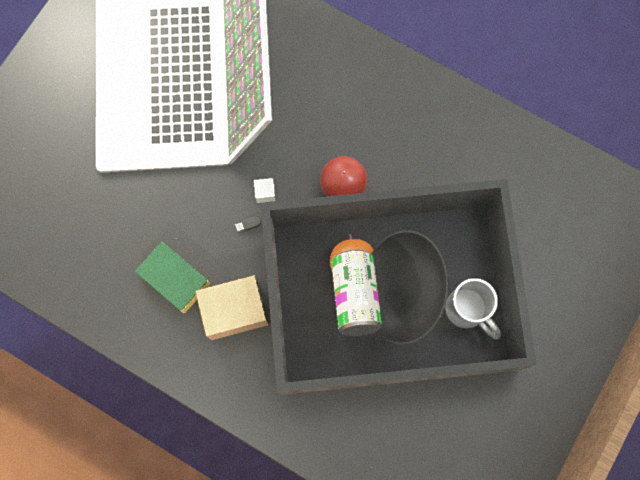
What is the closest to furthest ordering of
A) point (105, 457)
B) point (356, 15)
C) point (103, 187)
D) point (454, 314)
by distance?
point (454, 314) < point (103, 187) < point (105, 457) < point (356, 15)

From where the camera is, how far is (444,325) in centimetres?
137.5

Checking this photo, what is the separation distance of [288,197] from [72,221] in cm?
38.0

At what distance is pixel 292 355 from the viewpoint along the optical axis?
53.72 inches

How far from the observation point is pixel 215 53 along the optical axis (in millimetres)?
1476

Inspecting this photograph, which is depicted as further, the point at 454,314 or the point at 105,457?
the point at 105,457

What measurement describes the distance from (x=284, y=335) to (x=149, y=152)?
40.3 cm

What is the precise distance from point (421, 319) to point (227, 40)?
610mm

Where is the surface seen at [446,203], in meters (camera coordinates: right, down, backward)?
(0.214, -0.062, -1.371)

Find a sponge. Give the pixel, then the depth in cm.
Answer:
(172, 277), 136.1 cm

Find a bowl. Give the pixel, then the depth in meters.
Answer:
[409, 286], 1.291 meters

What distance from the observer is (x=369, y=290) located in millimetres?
1238

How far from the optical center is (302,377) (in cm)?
135.6

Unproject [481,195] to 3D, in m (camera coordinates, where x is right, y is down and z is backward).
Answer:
(0.267, -0.074, -1.343)

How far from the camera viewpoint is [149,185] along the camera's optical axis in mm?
1434

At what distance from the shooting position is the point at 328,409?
1.348m

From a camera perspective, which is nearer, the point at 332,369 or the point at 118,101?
the point at 332,369

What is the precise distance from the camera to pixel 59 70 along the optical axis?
1.483 meters

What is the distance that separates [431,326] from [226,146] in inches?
19.51
